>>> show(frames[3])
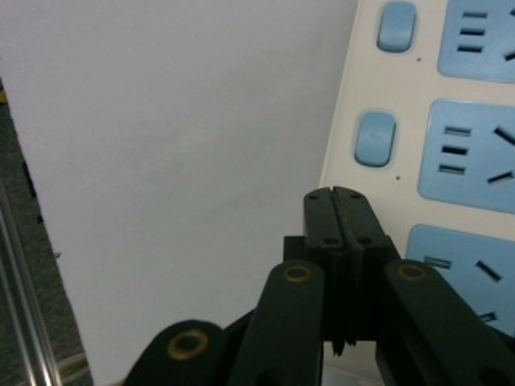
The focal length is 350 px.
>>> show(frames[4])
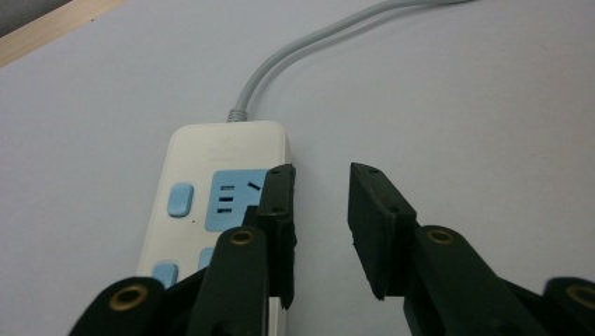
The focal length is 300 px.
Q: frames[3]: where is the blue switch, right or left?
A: Right
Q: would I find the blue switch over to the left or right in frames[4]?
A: Left
